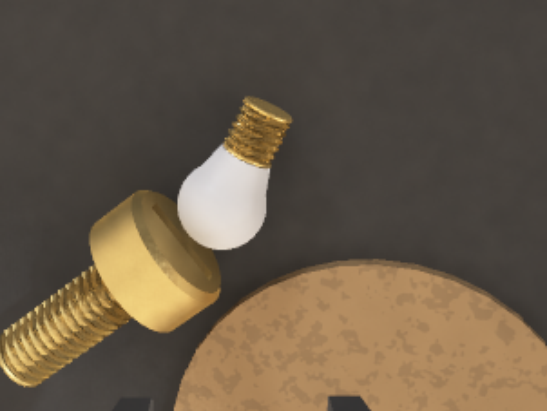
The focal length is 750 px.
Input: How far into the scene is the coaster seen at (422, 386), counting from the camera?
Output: About 7.2 in.
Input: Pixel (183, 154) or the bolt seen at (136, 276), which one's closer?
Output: The bolt seen at (136, 276).
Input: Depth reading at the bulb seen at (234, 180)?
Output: About 6.3 in.
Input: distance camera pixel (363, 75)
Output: About 6.6 in.
